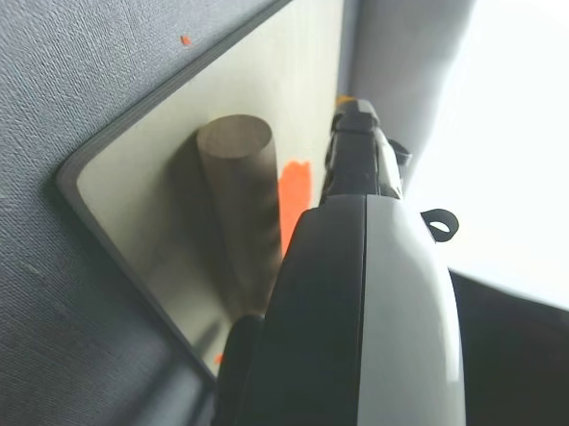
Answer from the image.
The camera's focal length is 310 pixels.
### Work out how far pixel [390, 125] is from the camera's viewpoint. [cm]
About 37.1 cm

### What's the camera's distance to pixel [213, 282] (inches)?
About 6.1 in

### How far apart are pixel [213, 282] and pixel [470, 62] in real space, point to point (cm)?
About 32.2 cm

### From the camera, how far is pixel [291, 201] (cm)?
About 23.9 cm

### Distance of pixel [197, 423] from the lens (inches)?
About 8.2 in

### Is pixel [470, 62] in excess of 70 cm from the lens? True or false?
False

